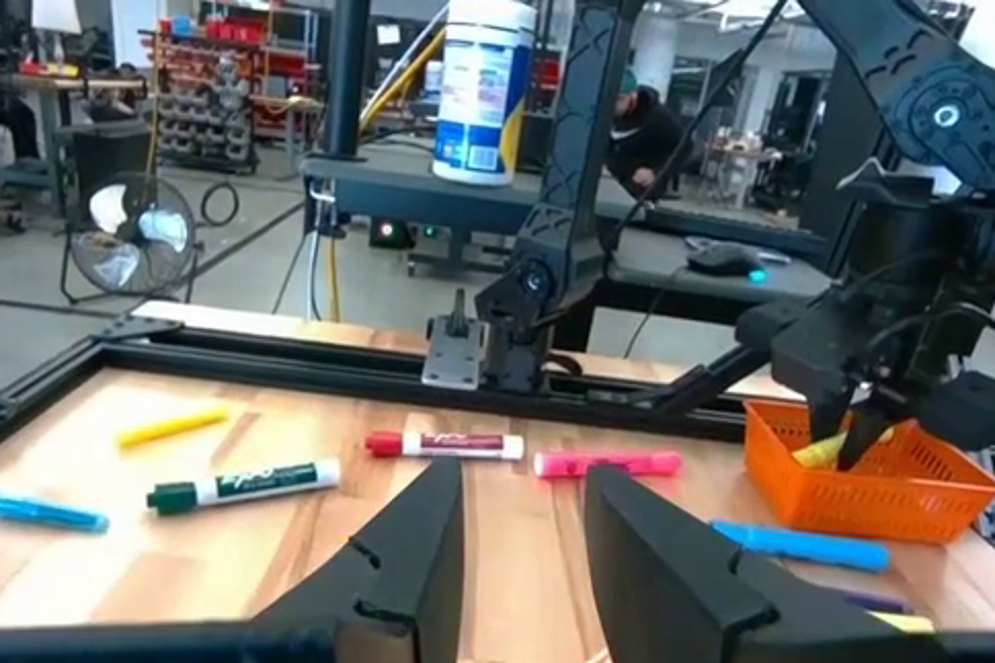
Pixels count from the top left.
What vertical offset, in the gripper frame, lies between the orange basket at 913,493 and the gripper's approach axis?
down by 17.0 centimetres
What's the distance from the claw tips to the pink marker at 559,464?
38.2 centimetres
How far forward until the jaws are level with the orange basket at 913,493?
29.3 centimetres
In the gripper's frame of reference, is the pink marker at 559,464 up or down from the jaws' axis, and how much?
down by 17.1 centimetres
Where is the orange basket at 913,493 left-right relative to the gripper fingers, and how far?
right by 28.6 centimetres
